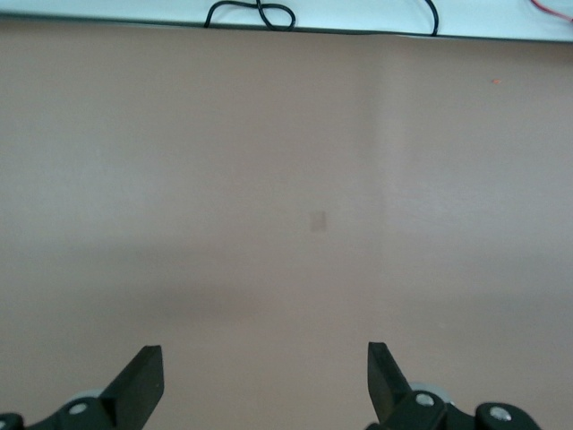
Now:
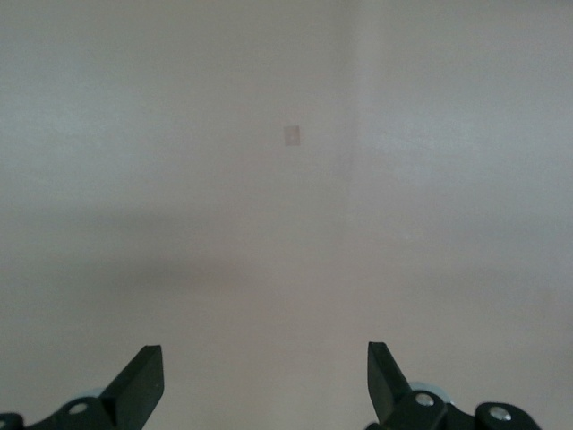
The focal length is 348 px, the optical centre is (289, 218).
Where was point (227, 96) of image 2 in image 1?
[252, 184]
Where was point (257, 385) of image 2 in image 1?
out of view
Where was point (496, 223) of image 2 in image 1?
[541, 310]
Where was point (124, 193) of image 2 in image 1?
[144, 284]
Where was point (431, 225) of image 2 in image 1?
[469, 313]
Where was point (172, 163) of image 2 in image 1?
[194, 252]
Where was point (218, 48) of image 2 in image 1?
[242, 138]
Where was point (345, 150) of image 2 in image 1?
[373, 237]
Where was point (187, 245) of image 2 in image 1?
[208, 339]
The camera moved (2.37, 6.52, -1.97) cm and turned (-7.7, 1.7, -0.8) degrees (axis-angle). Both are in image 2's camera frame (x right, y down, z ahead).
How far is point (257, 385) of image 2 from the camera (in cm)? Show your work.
In image 1: out of view, so can't triangulate
Depth ≈ 59.0 cm
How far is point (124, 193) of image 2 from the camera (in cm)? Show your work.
In image 1: (144, 284)
Lens distortion: small
With the camera's turn undone = (144, 284) rotated by (7.7, -1.7, 0.8) degrees = (134, 235)
Parallax in y = 235 - 193 = 42 px
Pixels from centre = 235 - 218 = 17 px
Depth = (focal length × move down - pixels from centre × move ahead) / parallax = (348 × 6.52 - 17 × (-1.97)) / 42 = (2268.96 - (-33.49)) / 42 = 2302.45 / 42 = 54.8 cm
